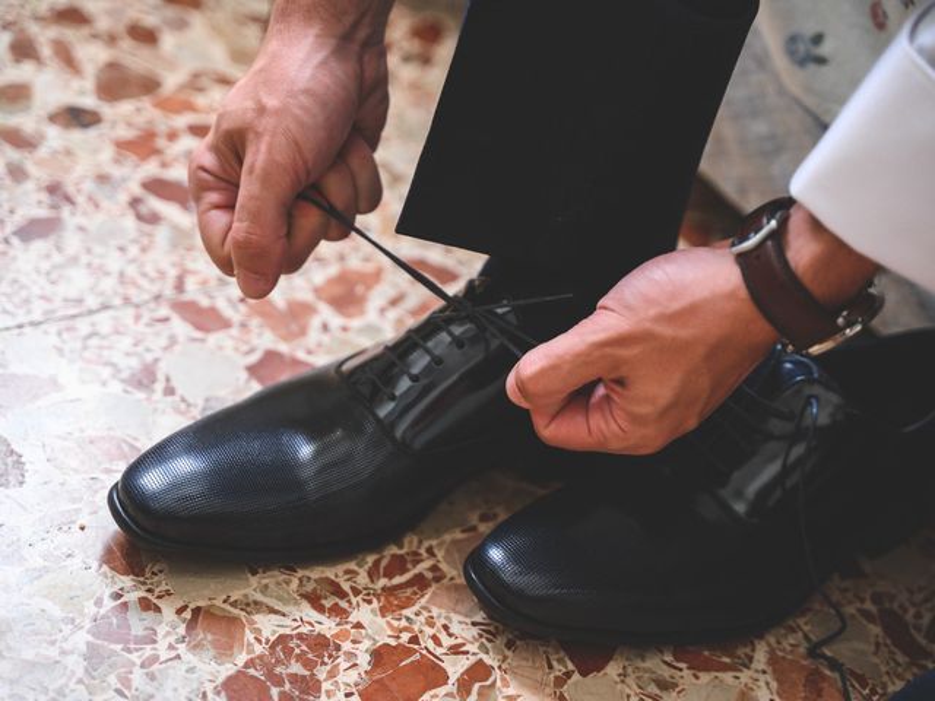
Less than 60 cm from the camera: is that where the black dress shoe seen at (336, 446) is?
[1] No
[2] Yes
[1] No

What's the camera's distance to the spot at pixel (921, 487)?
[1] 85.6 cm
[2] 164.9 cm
[1] 85.6 cm

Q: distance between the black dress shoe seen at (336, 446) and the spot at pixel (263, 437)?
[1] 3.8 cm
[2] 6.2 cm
[1] 3.8 cm

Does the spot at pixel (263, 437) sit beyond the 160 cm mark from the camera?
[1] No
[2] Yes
[1] No

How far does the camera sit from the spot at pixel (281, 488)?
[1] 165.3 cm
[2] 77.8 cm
[2] 77.8 cm

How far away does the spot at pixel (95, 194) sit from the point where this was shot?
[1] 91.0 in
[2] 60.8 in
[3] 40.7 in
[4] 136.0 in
[3] 40.7 in

